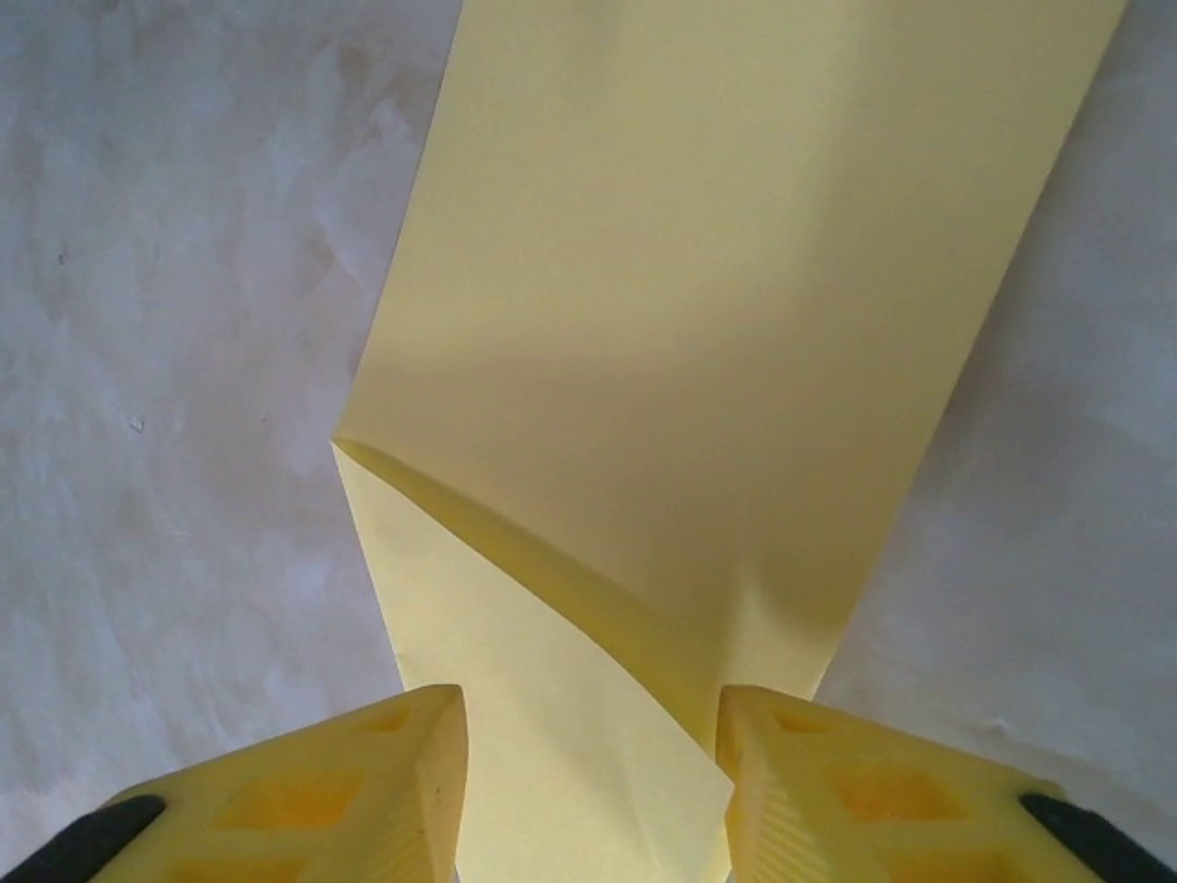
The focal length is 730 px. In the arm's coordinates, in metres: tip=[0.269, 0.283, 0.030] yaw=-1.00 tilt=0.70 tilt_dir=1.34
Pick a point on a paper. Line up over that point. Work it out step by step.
Paper: pixel (708, 238)
Going straight down, the gripper lands at: (647, 690)
Offset right in the picture: about 0.010 m
Offset up in the picture: about 0.066 m
Picture right, in the arm's axes = (cos(yaw), sin(yaw)) = (cos(-1.00), sin(-1.00)) = (0.540, -0.841)
Picture up, in the arm's axes = (-sin(yaw), cos(yaw)) = (0.841, 0.540)
Move = offset right * picture right + offset up * picture up = 0.010 * (0.540, -0.841) + 0.066 * (0.841, 0.540) = (0.061, 0.027) m
New position = tip + move = (0.269, 0.283) + (0.061, 0.027) = (0.330, 0.310) m
Length of the move = sqrt(0.061^2 + 0.027^2) = 0.067 m
Lined up before moving (within 0.02 m)? 0.067 >= 0.02, so no
